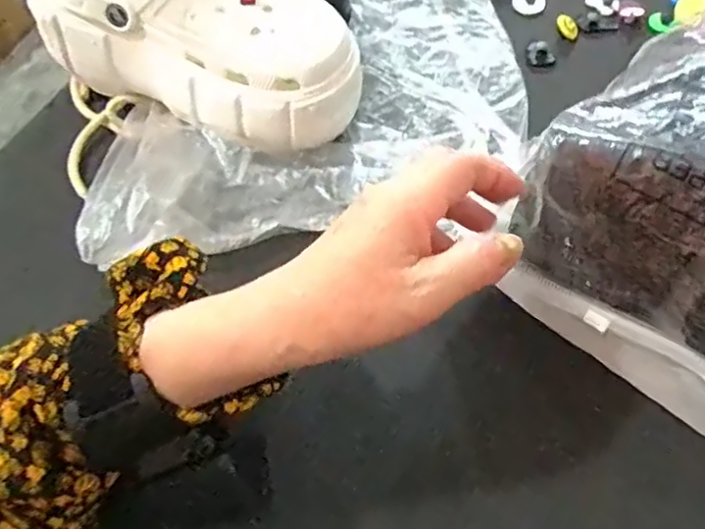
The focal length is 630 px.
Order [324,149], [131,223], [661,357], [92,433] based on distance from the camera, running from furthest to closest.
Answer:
[324,149], [131,223], [661,357], [92,433]

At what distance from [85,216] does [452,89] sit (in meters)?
0.27

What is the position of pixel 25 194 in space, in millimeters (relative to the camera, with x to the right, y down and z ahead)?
(-277, -62, 578)

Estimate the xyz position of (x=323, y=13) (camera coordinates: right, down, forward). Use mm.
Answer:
(-20, -178, 438)

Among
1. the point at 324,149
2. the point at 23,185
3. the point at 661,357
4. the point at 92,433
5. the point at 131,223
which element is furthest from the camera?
the point at 23,185

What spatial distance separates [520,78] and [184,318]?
1.085 ft

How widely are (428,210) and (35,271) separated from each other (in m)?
0.48

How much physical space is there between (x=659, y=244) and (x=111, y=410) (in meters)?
0.26

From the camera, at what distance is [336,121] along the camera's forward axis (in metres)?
0.46

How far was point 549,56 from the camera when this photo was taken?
0.49m

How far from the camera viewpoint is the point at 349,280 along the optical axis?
0.26m

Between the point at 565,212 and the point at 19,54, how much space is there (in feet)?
6.51

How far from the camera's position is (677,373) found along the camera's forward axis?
1.019ft

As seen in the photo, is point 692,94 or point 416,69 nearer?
point 692,94

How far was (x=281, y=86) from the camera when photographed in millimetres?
428

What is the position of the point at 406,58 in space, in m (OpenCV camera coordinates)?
(0.043, -0.164, 0.488)

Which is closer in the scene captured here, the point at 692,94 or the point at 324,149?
the point at 692,94

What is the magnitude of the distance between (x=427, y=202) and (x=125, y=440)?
0.527ft

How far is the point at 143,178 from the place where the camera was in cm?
43.3

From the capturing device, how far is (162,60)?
462 millimetres

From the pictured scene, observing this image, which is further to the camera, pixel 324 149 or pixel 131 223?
pixel 324 149

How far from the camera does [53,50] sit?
48.9 cm

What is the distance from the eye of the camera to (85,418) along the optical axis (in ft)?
0.91
